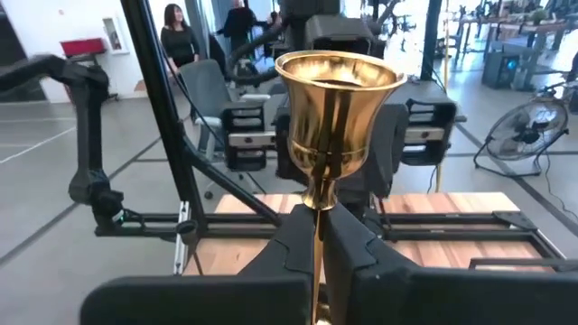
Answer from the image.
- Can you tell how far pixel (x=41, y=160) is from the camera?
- 3.29m
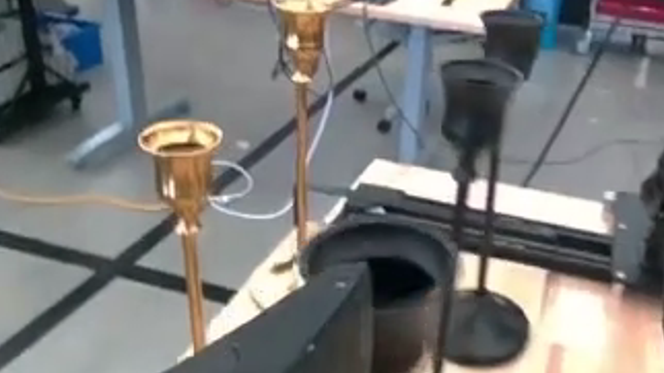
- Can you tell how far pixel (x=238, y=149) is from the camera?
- 2.88m
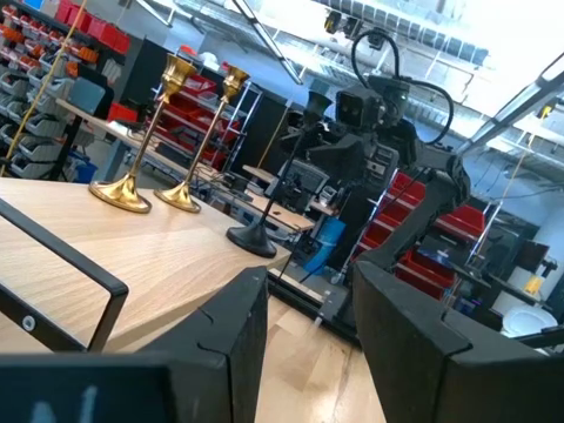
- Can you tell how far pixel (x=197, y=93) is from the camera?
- 5.20m
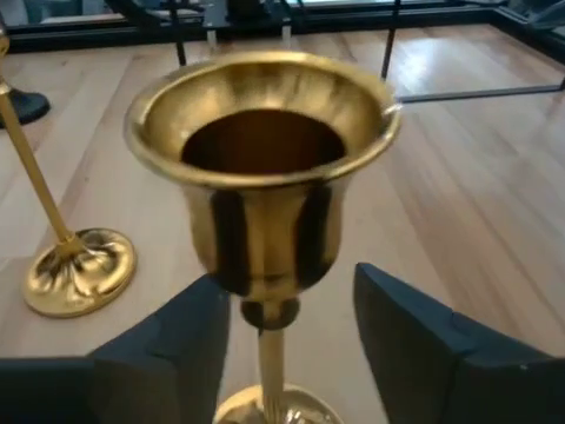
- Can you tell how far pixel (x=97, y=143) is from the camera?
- 0.34m
